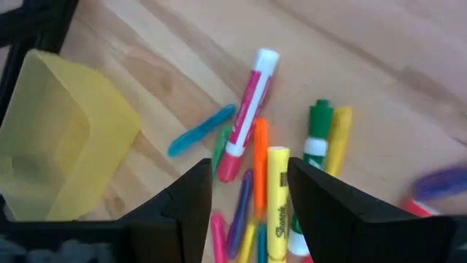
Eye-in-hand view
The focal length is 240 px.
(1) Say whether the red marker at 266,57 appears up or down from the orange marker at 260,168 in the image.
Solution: up
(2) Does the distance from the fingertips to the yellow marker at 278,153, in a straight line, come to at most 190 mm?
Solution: yes
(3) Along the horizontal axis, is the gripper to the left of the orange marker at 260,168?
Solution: yes
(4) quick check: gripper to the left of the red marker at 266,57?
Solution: yes
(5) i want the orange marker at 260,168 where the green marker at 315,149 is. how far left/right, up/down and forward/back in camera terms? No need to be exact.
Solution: right by 40 mm; up by 19 mm; back by 26 mm
